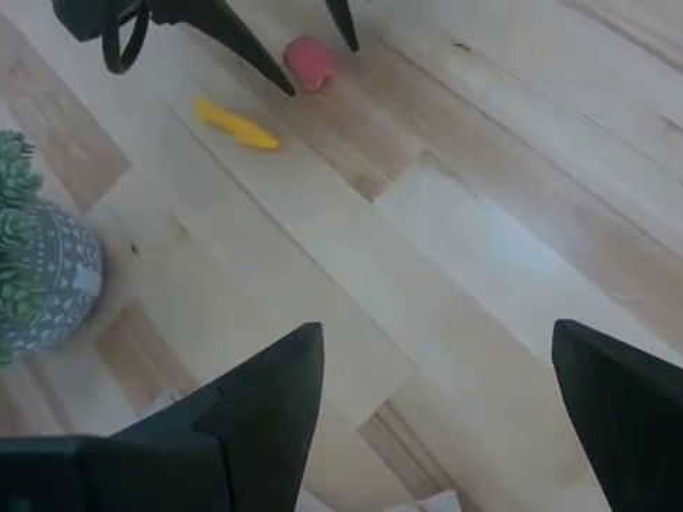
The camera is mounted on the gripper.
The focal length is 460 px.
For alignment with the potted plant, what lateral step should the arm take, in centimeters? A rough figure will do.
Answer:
Looks like 19 centimetres to the left.
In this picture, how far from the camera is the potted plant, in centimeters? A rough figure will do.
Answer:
Estimated at 22 centimetres.
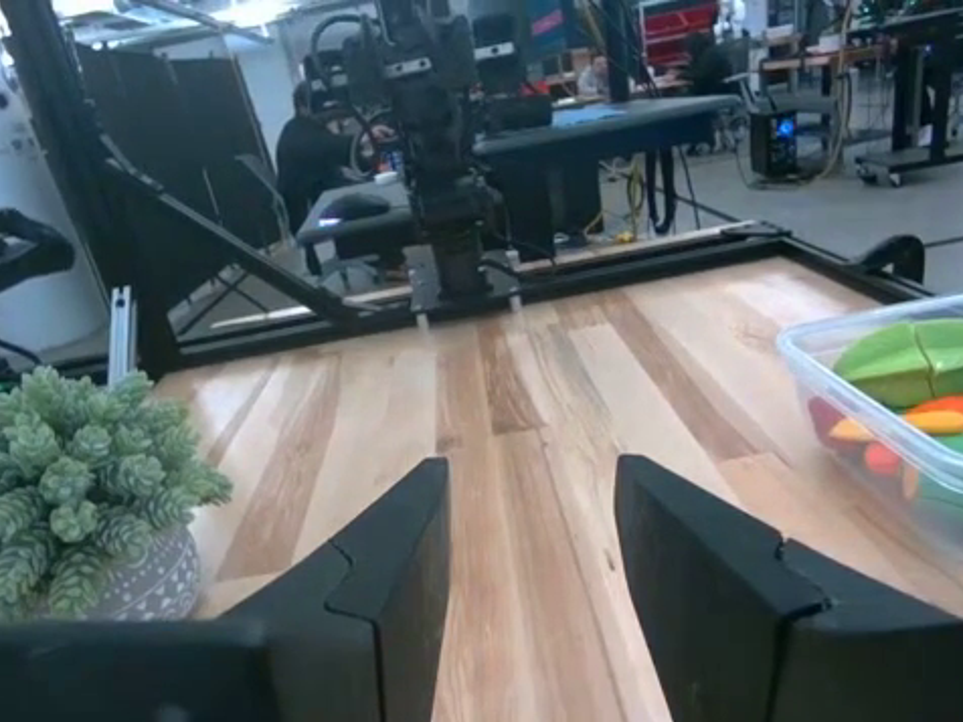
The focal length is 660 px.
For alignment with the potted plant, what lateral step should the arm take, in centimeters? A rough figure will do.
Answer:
Looks like 19 centimetres to the left.
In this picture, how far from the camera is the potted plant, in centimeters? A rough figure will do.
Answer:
Estimated at 28 centimetres.
